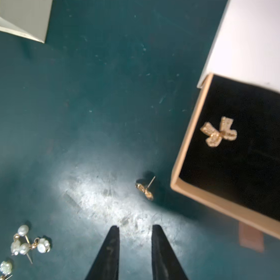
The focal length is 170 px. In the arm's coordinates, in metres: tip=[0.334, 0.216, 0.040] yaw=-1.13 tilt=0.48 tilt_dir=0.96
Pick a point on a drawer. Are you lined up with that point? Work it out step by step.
Drawer: at (251, 216)
Where the gripper would land: (145, 212)
Error right in the picture ≈ 0.055 m
Error up in the picture ≈ 0.018 m (measured parallel to the ground, though from here the point appears below the landing spot)
Picture right, in the arm's axes = (cos(yaw), sin(yaw)) = (cos(-1.13), sin(-1.13)) = (0.427, -0.904)
Picture up, in the arm's axes = (-sin(yaw), cos(yaw)) = (0.904, 0.427)
Move = error right × picture right + error up × picture up = 0.055 × (0.427, -0.904) + 0.018 × (0.904, 0.427) = (0.040, -0.042) m
Target = tip + move = (0.334, 0.216) + (0.040, -0.042) = (0.374, 0.174) m
Distance to move = √(0.040² + (-0.042)²) = 0.058 m
Lined up (within 0.02 m)? 0.058 ≥ 0.02, so no
